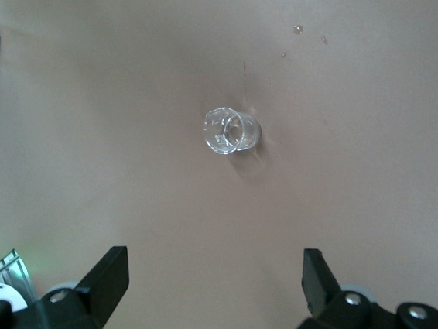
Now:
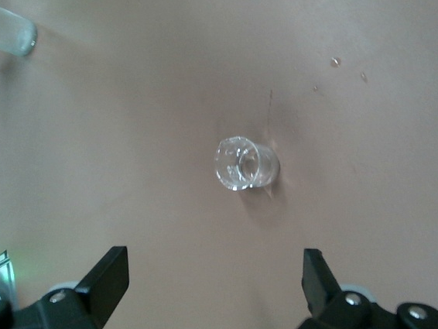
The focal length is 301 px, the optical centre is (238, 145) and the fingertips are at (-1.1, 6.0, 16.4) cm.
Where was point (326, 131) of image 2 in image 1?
[298, 93]
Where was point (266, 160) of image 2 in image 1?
[249, 126]
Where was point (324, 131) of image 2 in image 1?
[296, 92]
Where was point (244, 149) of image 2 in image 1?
[228, 118]
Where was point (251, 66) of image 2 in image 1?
[223, 41]
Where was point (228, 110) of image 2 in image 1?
[207, 85]
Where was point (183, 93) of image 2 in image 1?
[161, 75]
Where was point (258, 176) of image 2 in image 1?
[244, 140]
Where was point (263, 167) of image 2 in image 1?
[247, 132]
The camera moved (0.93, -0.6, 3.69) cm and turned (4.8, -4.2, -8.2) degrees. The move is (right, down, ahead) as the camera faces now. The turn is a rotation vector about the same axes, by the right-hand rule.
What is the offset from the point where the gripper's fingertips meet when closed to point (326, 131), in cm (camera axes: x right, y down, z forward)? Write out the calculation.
Same point in image 1: (298, 93)
Lens distortion: small
With the camera's turn undone = (298, 93) rotated by (-4.8, 4.2, 8.2) degrees = (326, 129)
Parallax in y = 129 − 131 = -2 px, too small to triangulate
Estimated depth ≈ 30.3 cm
Right of the camera = (x − centre x) × depth / focal length = (326 − 238) × 30.3 / 301 = 8.9 cm
Down from the camera = (y − centre y) × depth / focal length = (131 − 145) × 30.3 / 301 = -1.4 cm
From the fingertips = (right, down, depth) − fingertips = (8.9, -1.4, 30.3) − (-1.1, 6.0, 16.4) = (10.0, -7.4, 13.9) cm
Between the fingers? no
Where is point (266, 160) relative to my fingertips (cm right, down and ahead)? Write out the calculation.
Same point in image 1: (249, 126)
Lens distortion: small
With the camera's turn undone = (249, 126) rotated by (-4.8, 4.2, 8.2) degrees = (272, 154)
Parallax in x = 272 − 266 = 6 px, too small to triangulate
Estimated depth ≈ 31.2 cm
Right of the camera = (x − centre x) × depth / focal length = (266 − 238) × 31.2 / 301 = 2.9 cm
Down from the camera = (y − centre y) × depth / focal length = (160 − 145) × 31.2 / 301 = 1.6 cm
From the fingertips = (right, down, depth) − fingertips = (2.9, 1.6, 31.2) − (-1.1, 6.0, 16.4) = (4.0, -4.4, 14.8) cm
Between the fingers? no
